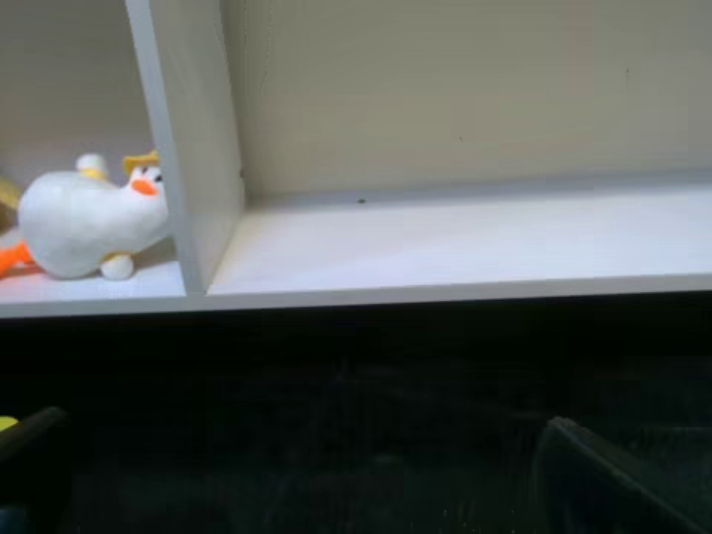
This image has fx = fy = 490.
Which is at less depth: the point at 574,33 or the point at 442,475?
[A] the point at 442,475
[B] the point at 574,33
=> A
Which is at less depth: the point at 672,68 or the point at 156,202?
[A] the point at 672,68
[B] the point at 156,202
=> B
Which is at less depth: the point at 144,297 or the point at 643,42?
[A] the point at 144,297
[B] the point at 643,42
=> A
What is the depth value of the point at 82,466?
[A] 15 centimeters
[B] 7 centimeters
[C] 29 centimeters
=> C
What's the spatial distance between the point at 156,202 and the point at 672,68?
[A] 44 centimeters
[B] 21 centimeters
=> A
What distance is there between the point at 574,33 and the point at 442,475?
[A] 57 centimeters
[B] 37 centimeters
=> B
